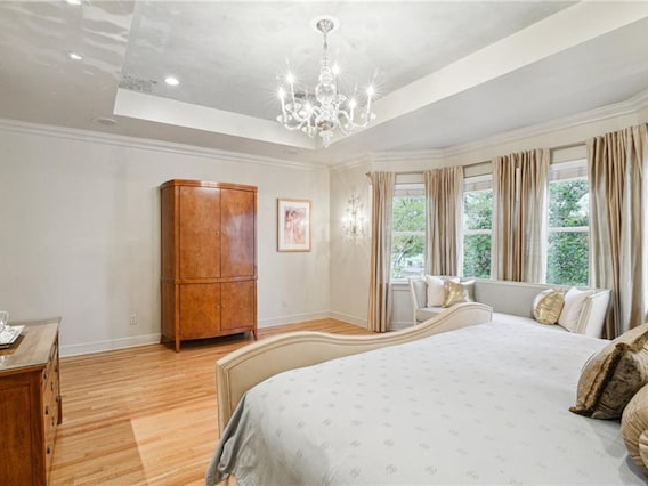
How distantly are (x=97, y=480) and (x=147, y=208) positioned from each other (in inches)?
128

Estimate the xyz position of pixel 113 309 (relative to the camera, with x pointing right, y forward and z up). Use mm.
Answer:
(-2554, 4343, -811)

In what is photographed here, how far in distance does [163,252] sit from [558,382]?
14.2 ft

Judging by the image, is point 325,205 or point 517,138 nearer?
point 517,138

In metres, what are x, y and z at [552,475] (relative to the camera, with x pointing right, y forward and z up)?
(0.58, 0.91, -0.58)

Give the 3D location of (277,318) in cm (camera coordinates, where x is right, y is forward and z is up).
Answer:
(-73, 564, -119)

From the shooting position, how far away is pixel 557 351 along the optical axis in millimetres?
1927

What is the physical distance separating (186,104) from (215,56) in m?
1.21

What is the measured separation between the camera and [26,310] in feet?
12.8

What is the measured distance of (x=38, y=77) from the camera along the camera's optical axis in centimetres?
280

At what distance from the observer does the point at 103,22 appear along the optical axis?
2142 mm

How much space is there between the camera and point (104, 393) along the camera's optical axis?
123 inches

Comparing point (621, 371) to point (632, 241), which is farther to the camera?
point (632, 241)

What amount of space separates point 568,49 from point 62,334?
17.8 feet

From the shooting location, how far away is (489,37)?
2706 millimetres

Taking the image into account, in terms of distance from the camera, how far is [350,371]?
159cm

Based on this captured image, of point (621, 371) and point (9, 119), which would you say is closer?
point (621, 371)

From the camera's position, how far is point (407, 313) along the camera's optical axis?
5269 mm

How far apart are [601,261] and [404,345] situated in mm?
2849

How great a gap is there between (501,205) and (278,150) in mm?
3007

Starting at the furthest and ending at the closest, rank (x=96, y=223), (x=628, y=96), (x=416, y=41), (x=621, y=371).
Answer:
(x=96, y=223)
(x=628, y=96)
(x=416, y=41)
(x=621, y=371)

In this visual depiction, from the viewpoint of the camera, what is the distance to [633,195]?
3.41 meters

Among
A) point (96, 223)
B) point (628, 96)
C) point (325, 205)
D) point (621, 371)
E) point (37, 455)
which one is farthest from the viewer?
point (325, 205)
